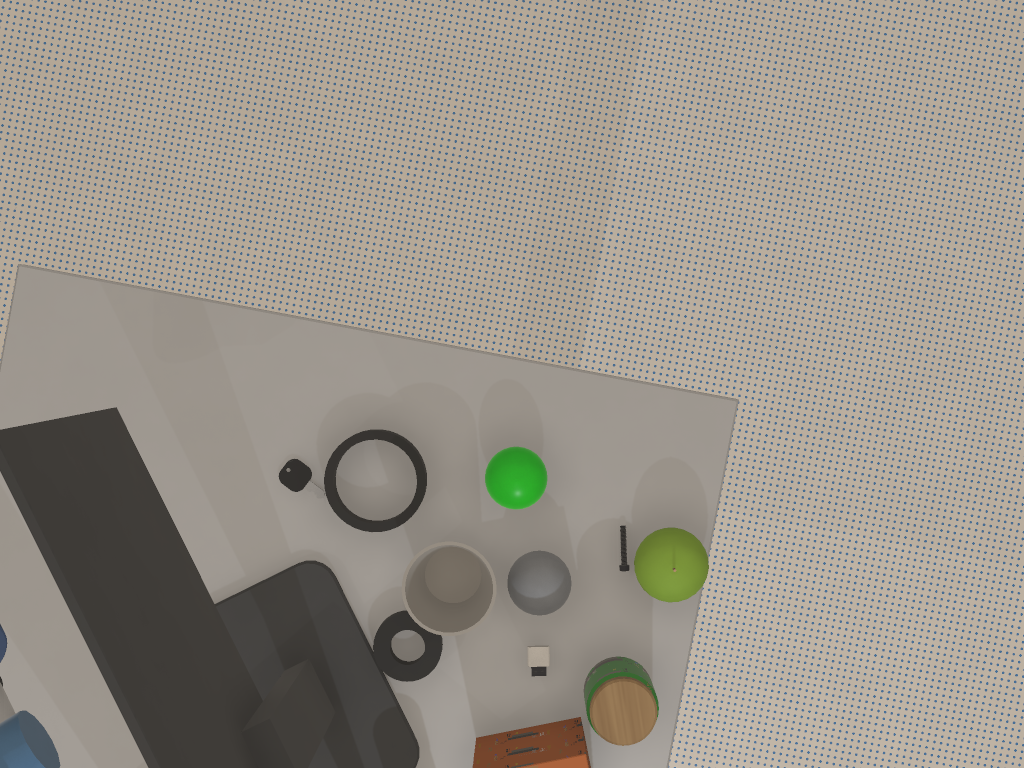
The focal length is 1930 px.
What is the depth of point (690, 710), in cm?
262.1
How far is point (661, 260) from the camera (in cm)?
260.3
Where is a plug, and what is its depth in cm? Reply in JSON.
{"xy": [538, 659], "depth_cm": 176.8}
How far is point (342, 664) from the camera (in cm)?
176.7
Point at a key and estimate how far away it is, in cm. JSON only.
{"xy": [299, 478], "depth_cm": 176.9}
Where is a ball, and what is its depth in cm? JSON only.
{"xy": [516, 478], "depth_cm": 171.4}
